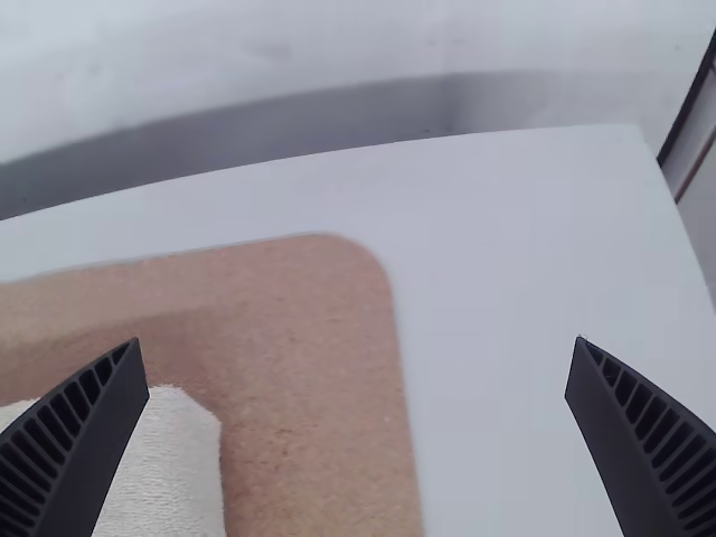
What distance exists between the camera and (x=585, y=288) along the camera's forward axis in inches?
12.20

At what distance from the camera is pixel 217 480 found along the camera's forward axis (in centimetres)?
24.5

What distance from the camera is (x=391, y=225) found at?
0.33 metres

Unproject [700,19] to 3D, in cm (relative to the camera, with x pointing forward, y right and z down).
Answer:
(57.1, 40.7, -32.0)

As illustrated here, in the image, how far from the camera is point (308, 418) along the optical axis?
0.923 ft

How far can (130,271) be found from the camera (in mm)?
325

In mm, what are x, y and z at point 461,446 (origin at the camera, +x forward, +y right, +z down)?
(274, 44, 76)

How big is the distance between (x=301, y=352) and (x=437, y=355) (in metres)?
0.07

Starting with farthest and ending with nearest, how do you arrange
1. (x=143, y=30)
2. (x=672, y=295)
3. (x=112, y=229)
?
1. (x=143, y=30)
2. (x=112, y=229)
3. (x=672, y=295)

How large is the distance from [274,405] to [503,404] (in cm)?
10.9

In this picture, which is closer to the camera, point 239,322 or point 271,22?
point 239,322

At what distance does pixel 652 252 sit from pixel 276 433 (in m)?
0.23

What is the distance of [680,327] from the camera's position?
0.966 ft

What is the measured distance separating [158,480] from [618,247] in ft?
0.87

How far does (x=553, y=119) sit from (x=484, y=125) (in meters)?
0.09

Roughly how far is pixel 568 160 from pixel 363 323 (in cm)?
16.4

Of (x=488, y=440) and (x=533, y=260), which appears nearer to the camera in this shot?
(x=488, y=440)

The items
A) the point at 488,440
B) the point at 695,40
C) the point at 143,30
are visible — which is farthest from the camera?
the point at 695,40

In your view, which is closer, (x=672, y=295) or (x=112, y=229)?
(x=672, y=295)

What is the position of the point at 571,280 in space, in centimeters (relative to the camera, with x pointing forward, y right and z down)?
(31.3, 10.9, -0.1)

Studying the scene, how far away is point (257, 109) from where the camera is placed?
68.9 cm

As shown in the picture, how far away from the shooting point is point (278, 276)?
31.8 centimetres

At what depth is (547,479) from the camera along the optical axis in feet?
0.86
